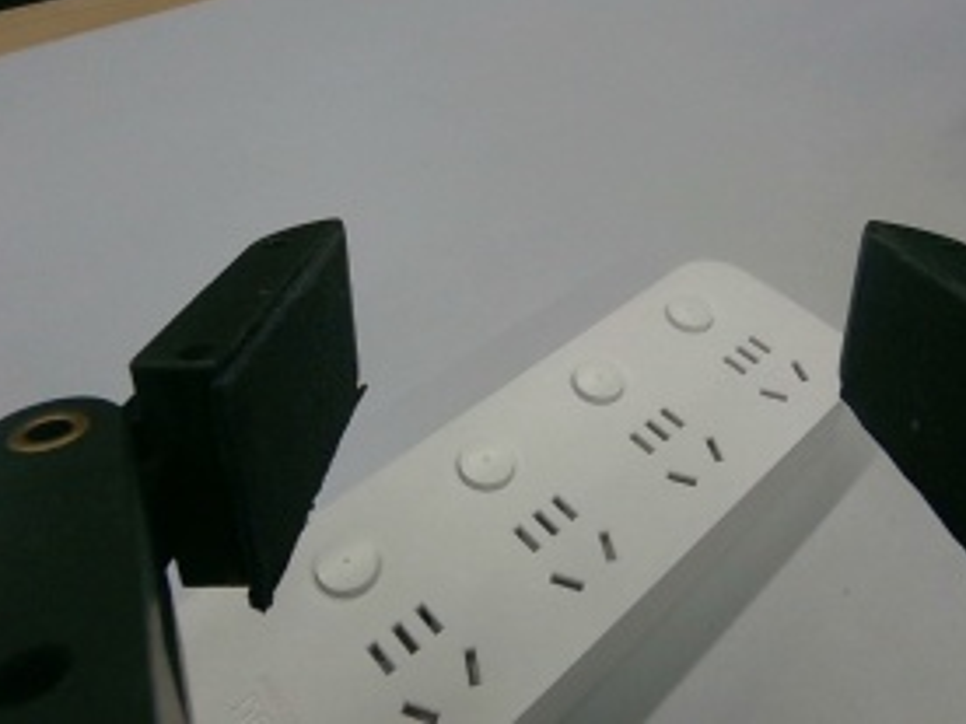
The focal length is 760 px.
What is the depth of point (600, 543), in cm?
18.4
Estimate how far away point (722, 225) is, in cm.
32.8
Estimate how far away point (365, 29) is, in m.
0.447
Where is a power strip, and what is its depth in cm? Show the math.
Location: (502, 561)
Endpoints: (448, 424), (615, 673)
Size in the image = √((615 − 448)² + (673 − 424)²) = 300 px
Physical size ≈ 7.6 cm
Distance = focal length × physical size / size in the image = 760 × 7.6 / 300 = 19.3 cm
